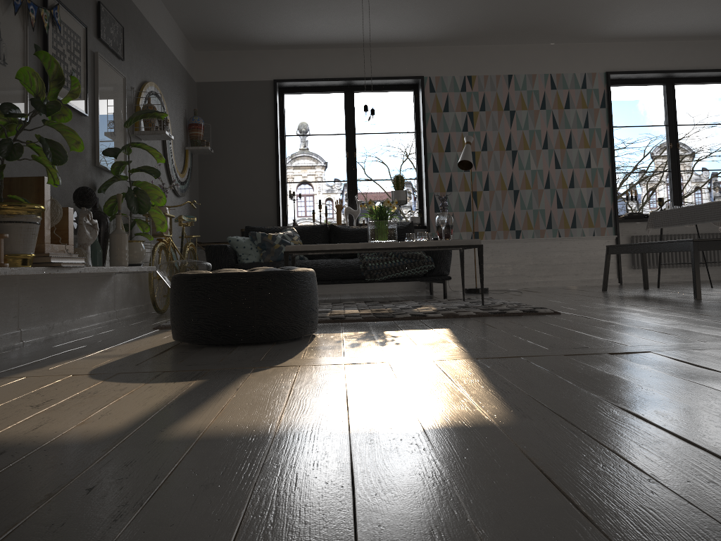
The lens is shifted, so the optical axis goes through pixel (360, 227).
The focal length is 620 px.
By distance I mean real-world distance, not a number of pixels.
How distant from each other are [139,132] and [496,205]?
4.29 metres

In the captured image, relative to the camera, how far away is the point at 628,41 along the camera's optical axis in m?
7.75

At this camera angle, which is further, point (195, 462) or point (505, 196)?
point (505, 196)

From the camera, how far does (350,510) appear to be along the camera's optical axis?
2.93 feet

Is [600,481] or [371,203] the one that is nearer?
[600,481]

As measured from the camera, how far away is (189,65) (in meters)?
7.22

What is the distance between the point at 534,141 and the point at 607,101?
3.44ft

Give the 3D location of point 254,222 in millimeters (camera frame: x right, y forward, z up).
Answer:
(-1269, 7462, 68)

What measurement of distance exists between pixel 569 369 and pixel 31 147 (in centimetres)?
248

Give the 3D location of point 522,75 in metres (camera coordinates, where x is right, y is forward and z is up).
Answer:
(2.00, 7.69, 1.88)

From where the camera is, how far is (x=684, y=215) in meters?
5.84

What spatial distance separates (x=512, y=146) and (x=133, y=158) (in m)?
4.52

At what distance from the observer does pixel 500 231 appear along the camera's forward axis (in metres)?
7.56

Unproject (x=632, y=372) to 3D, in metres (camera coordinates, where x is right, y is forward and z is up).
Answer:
(0.82, 1.87, -0.43)

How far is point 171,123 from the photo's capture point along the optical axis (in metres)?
6.36

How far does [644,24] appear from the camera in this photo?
718 centimetres

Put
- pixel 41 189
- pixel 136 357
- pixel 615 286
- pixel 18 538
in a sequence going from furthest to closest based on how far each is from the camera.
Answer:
pixel 615 286
pixel 41 189
pixel 136 357
pixel 18 538

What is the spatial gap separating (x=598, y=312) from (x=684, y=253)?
470cm

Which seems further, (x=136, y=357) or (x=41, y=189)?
(x=41, y=189)

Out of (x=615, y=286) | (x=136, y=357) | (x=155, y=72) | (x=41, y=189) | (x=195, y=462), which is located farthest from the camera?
(x=615, y=286)

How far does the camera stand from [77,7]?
408 centimetres

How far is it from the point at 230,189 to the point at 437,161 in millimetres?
2523

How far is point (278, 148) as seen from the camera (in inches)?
295
